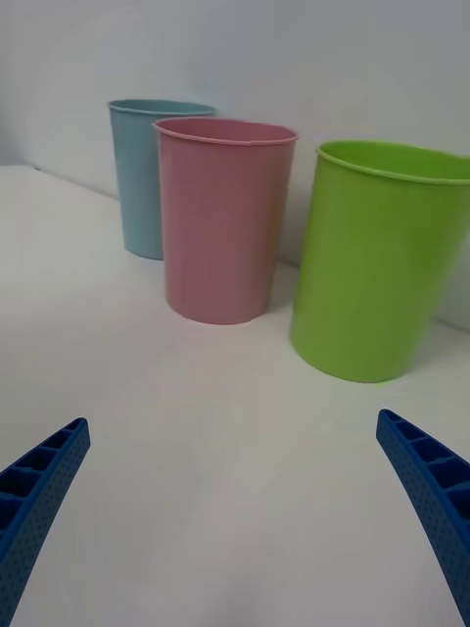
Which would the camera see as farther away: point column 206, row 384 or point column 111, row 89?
point column 111, row 89

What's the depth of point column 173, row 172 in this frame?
about 413 mm

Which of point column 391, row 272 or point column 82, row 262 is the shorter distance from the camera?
point column 391, row 272

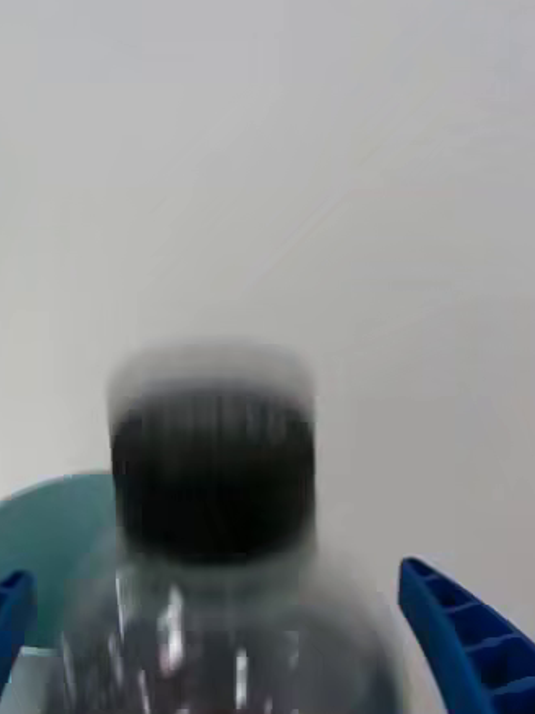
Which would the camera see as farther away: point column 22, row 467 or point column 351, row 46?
point column 22, row 467

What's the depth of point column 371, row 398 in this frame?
about 299 mm

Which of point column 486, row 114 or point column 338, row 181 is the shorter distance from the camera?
point column 486, row 114

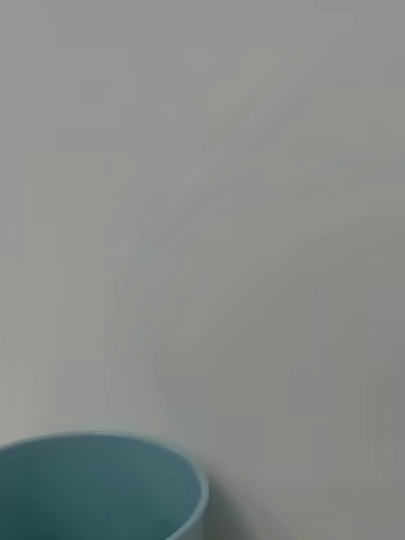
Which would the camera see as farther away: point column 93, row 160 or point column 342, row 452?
point column 93, row 160

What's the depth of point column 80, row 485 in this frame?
about 431 mm

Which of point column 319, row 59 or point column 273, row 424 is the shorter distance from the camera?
point column 319, row 59

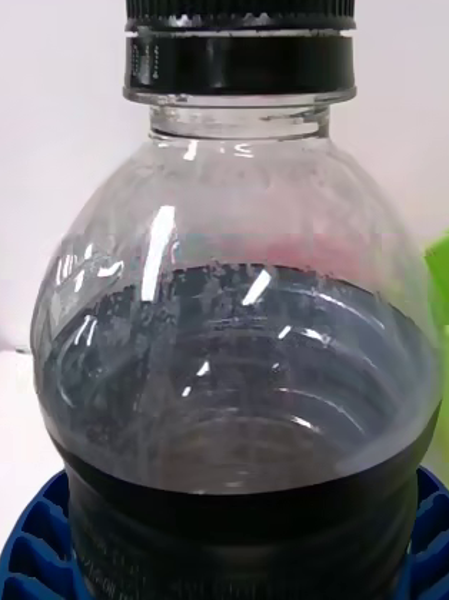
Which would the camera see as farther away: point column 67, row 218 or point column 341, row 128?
point column 67, row 218

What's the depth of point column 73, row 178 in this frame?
about 711 mm

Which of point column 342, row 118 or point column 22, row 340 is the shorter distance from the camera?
point column 342, row 118

